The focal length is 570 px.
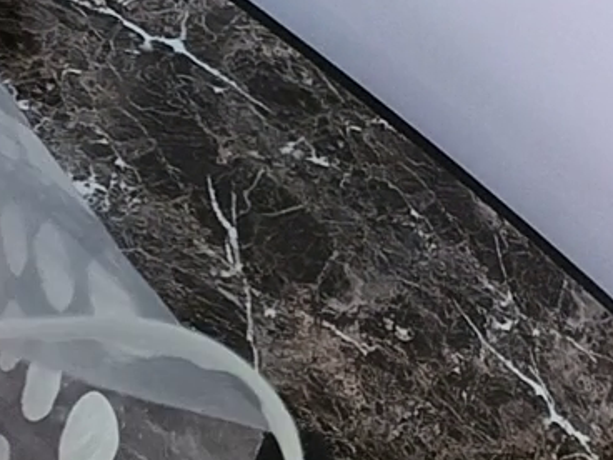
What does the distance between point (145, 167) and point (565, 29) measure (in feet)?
1.144

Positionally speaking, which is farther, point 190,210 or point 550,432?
point 550,432

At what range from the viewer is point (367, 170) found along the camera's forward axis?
495mm

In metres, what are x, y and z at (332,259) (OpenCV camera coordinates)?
(0.020, 0.023, 0.446)

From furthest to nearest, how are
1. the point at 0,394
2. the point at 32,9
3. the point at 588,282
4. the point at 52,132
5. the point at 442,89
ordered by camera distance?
the point at 588,282 > the point at 442,89 > the point at 32,9 > the point at 52,132 > the point at 0,394

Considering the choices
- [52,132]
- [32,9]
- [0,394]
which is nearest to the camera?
[0,394]

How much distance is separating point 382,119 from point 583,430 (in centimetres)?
35.4

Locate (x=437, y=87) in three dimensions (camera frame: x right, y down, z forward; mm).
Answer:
(123, -131, 511)

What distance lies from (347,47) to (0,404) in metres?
0.428

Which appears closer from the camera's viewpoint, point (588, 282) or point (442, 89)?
point (442, 89)

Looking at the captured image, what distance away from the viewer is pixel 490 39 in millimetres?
448

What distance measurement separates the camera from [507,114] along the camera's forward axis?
0.491 meters

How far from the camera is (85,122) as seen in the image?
1.350ft

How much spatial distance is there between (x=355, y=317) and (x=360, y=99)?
229 mm

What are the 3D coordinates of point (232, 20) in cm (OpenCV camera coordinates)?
(-7.0, -19.6, 50.8)

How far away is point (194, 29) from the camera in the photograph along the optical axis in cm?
48.8

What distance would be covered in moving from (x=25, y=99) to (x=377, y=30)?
0.314 metres

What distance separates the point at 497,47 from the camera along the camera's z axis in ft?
1.478

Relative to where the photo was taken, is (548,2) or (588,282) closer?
(548,2)

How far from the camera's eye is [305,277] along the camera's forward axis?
43.1 cm

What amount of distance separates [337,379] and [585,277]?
1.059 feet

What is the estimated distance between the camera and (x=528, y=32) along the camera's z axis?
426 mm

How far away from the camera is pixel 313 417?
0.389 m
